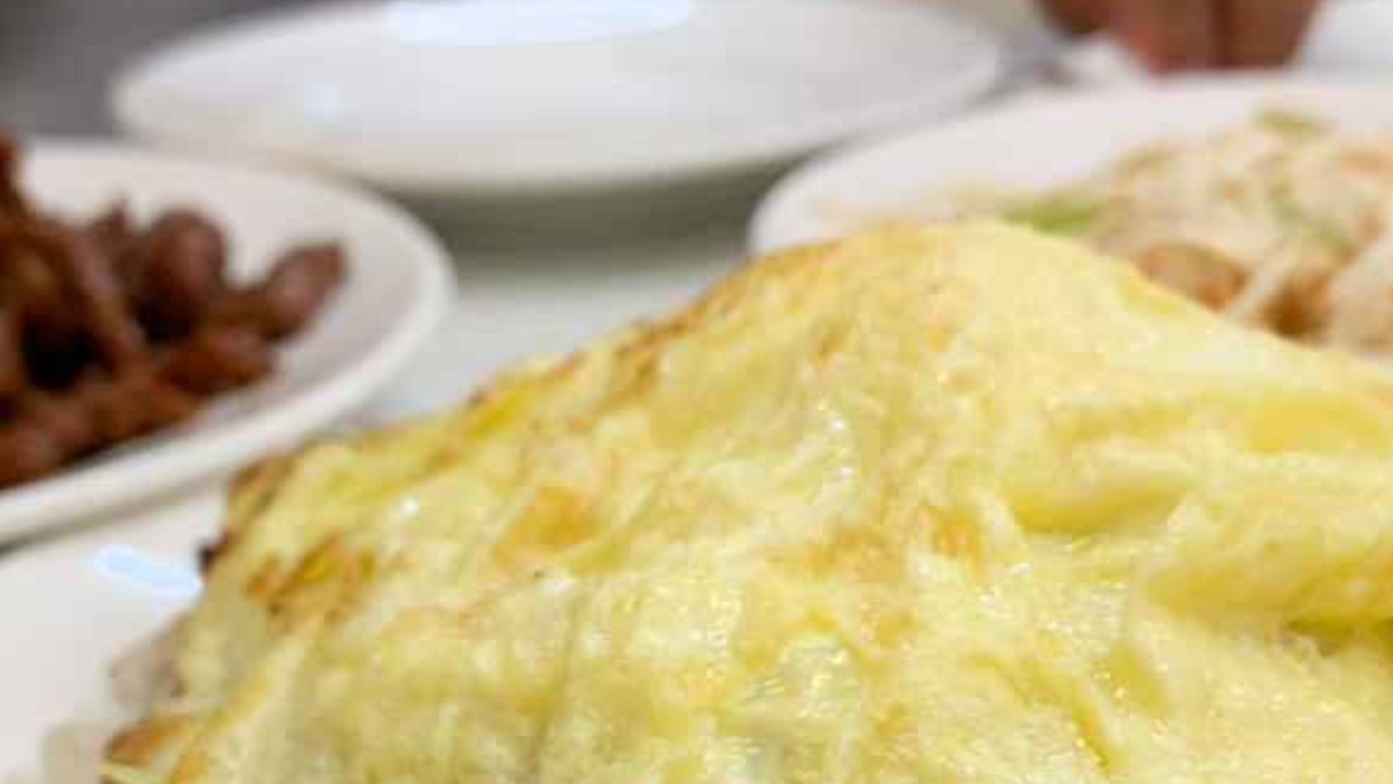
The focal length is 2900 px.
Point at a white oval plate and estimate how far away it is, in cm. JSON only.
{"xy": [559, 80], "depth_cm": 59.6}
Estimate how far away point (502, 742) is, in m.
0.26
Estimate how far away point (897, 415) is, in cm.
26.5
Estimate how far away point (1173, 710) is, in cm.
24.5
